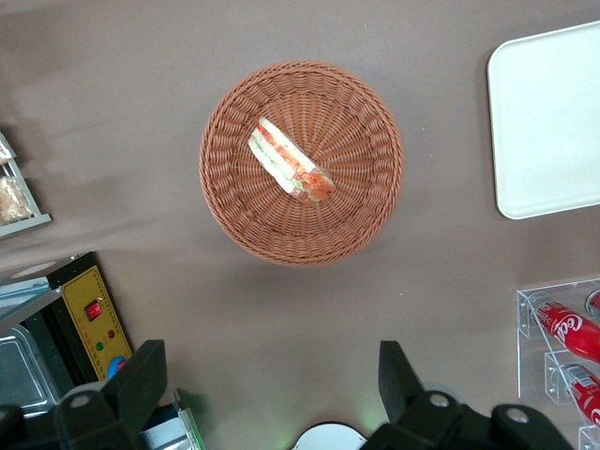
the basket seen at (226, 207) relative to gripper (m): left 0.10, up 0.02 and forward 0.40
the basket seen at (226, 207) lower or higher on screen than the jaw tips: higher
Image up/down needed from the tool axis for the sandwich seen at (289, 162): up
